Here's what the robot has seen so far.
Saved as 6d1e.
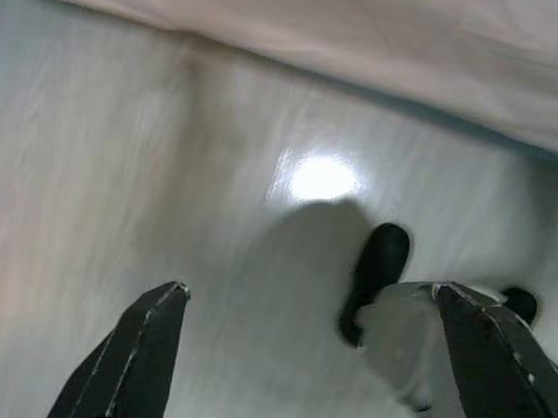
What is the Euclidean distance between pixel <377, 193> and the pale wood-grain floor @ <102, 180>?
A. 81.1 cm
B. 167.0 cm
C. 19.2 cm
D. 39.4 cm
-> D.
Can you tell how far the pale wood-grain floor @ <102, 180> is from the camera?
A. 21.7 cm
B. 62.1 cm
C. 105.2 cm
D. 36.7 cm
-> B.
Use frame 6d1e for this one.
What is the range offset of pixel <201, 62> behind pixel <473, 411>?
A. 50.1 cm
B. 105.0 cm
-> A.
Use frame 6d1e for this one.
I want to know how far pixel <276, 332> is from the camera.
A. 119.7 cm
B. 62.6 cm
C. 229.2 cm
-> B.
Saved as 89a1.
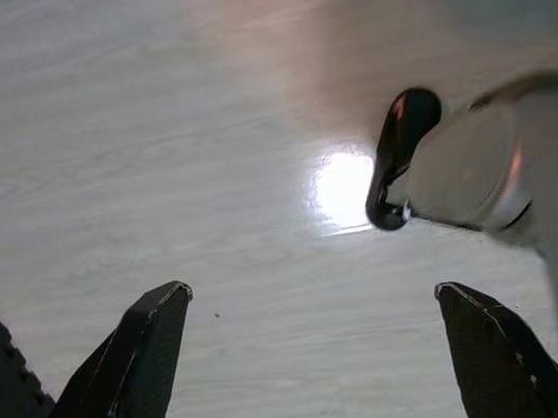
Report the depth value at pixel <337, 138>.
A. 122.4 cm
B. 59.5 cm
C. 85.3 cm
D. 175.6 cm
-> B.
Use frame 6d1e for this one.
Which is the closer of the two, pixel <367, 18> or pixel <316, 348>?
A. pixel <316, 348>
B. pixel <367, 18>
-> B.
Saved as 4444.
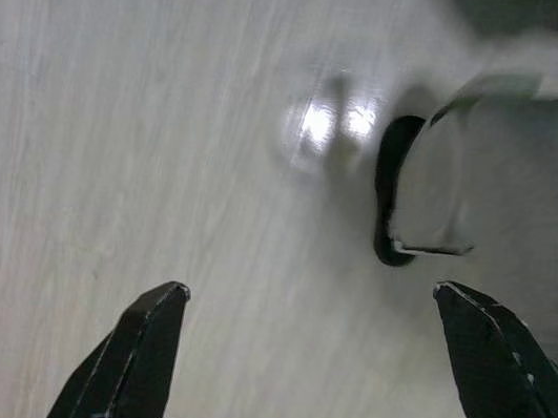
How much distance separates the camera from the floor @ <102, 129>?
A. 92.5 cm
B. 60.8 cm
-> B.
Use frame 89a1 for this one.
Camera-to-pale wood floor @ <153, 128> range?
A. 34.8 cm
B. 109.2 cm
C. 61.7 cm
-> C.
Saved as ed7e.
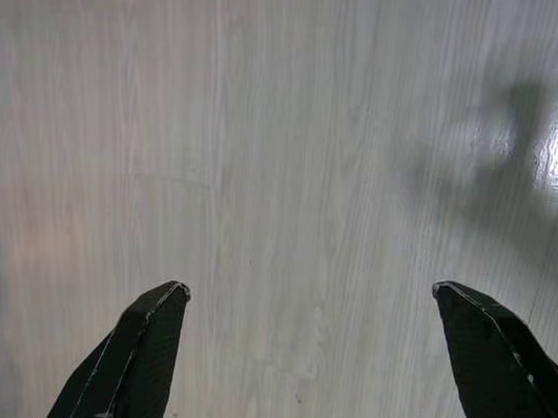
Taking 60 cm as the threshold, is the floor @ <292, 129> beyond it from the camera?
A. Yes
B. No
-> B.
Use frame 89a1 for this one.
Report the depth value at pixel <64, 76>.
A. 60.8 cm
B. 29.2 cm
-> A.
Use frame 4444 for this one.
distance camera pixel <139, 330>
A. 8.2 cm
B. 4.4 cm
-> A.
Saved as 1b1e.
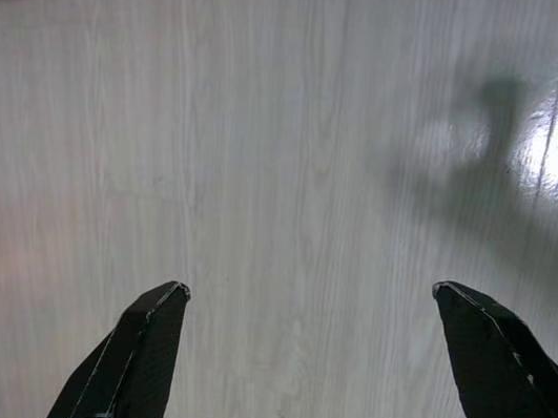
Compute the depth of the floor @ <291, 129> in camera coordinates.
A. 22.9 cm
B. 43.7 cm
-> B.
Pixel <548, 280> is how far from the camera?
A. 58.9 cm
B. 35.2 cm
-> B.
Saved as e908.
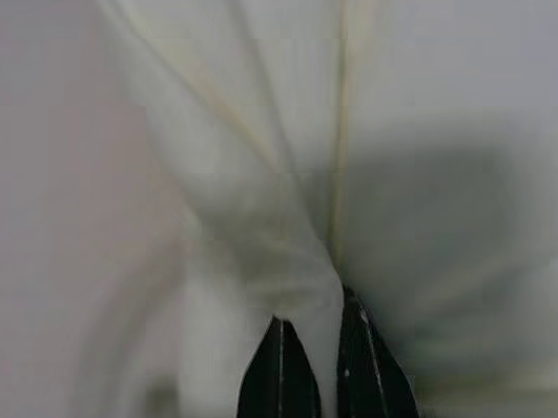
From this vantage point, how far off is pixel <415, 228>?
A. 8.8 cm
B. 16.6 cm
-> A.
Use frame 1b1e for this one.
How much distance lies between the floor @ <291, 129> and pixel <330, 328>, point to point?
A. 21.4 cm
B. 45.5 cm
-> A.
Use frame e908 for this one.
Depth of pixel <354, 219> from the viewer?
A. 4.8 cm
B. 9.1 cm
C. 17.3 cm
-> B.
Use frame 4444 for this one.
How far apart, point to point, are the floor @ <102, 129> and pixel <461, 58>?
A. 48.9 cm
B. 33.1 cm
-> A.
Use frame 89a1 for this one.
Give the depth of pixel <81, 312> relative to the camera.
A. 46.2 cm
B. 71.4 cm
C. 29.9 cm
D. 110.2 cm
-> B.
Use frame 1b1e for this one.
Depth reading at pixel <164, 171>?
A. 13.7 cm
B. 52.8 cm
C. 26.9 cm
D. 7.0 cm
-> B.
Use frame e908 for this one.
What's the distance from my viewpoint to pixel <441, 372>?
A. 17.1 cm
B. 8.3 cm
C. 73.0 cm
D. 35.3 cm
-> B.
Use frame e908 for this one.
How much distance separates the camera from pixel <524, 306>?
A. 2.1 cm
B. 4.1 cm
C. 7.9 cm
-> C.
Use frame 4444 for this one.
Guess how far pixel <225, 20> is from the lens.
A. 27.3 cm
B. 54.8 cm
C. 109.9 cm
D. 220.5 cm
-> B.
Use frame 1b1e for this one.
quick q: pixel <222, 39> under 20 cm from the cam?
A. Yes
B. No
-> B.
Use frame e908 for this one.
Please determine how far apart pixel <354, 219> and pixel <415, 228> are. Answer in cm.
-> 1.3 cm.
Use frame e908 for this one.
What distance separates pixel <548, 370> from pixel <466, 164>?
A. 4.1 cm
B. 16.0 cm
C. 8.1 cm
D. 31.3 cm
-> A.
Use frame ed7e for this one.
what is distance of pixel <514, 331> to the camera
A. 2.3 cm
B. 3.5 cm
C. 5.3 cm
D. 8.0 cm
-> D.
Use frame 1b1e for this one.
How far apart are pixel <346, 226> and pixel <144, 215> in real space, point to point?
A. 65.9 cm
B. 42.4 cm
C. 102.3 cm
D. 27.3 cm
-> D.
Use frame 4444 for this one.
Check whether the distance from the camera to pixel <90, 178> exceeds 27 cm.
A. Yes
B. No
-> A.
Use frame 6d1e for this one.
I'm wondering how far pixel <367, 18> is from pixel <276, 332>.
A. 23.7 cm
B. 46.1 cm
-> B.
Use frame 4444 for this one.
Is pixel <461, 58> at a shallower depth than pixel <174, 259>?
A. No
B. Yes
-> B.
